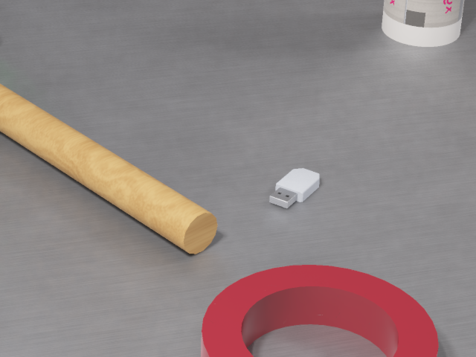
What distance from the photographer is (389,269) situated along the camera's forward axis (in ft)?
2.59

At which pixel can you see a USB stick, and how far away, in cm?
(294,187), 84.6 cm

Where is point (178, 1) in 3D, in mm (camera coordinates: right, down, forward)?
(-44, -131, 1077)

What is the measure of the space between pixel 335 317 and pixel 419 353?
0.213 ft

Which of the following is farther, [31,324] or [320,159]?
[320,159]

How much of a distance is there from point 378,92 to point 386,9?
0.09m

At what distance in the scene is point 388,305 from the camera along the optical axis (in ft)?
2.37

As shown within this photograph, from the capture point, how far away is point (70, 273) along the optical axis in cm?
77.7

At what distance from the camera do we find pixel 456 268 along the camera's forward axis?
79.4 centimetres

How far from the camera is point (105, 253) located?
794 mm

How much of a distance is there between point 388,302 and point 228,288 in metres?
0.08

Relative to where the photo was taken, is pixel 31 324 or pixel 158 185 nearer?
pixel 31 324

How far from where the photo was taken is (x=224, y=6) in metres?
1.07

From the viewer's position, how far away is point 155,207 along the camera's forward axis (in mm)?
797

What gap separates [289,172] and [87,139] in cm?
12.0

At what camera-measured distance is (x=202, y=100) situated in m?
0.95

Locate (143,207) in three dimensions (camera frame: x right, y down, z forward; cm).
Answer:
(-5.2, 1.6, 80.2)

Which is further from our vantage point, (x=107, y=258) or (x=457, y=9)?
(x=457, y=9)
